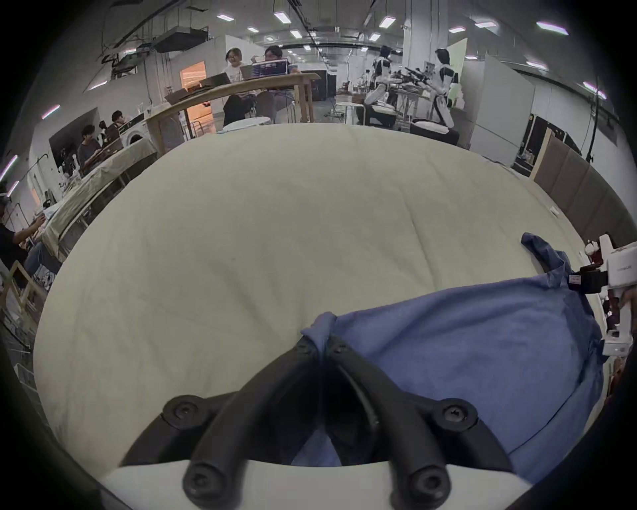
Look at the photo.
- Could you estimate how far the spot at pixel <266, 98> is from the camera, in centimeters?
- 155.9 centimeters
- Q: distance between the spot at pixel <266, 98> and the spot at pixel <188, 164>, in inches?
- 73.6 inches
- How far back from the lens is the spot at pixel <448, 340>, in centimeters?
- 12.4 centimeters
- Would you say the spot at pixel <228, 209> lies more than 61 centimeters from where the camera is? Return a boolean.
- False
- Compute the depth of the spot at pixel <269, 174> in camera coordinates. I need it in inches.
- 12.8 inches
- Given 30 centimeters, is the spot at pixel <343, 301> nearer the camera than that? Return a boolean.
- True
